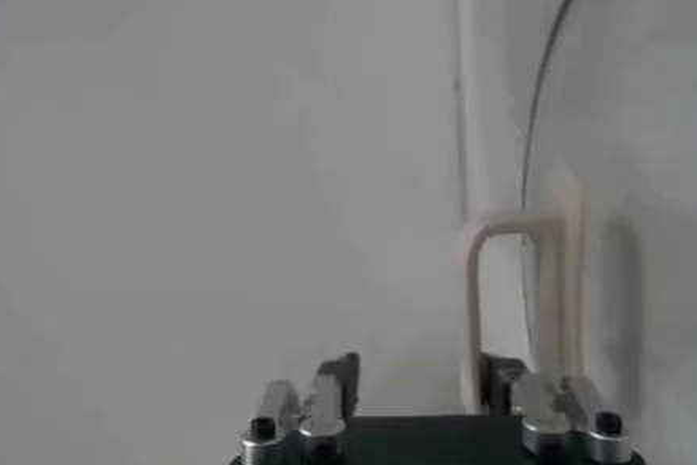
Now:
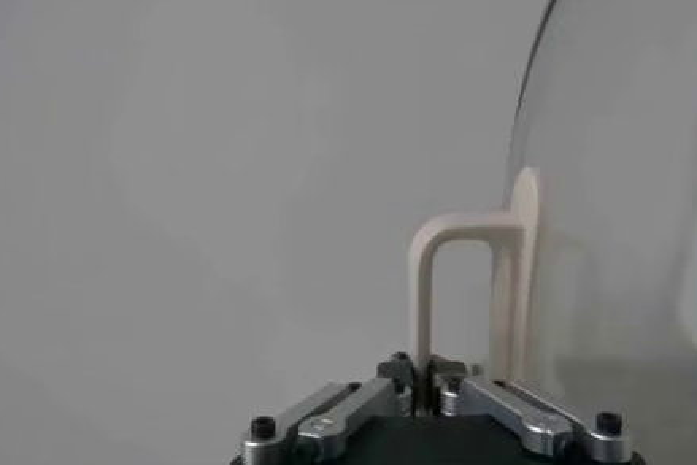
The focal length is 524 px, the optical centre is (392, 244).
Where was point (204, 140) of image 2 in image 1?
[17, 258]
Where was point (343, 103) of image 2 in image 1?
[143, 208]
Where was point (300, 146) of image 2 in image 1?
[110, 252]
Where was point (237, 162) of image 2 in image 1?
[53, 274]
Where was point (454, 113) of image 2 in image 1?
[244, 204]
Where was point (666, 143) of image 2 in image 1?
[433, 206]
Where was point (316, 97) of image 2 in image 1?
[117, 206]
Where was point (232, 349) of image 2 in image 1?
[76, 459]
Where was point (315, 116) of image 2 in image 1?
[119, 223]
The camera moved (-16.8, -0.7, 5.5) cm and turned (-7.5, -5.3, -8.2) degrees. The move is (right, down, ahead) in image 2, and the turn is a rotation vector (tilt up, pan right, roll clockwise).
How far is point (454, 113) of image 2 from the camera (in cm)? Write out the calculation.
Match in image 1: (244, 204)
Lens distortion: small
With the camera's turn undone = (244, 204) rotated by (7.5, 5.3, 8.2) degrees = (305, 118)
Shift in x = 305 − 454 = -149 px
Pixels from centre = 305 − 392 = -87 px
Depth = (focal length × move right − pixels from centre × move ahead) ÷ shift = (524 × (-16.8) − (-87) × 5.5) ÷ (-149) = (-8803.2 − (-478.5)) ÷ (-149) = -8324.7 ÷ (-149) = 55.9 cm
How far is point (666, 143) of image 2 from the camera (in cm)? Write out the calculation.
Match in image 1: (433, 206)
Lens distortion: small
With the camera's turn undone = (433, 206) rotated by (7.5, 5.3, 8.2) degrees = (494, 145)
Shift in x = 494 − 666 = -172 px
Pixels from centre = 494 − 392 = 102 px
Depth = (focal length × move right − pixels from centre × move ahead) ÷ shift = (524 × (-16.8) − 102 × 5.5) ÷ (-172) = (-8803.2 − 561) ÷ (-172) = -9364.2 ÷ (-172) = 54.4 cm
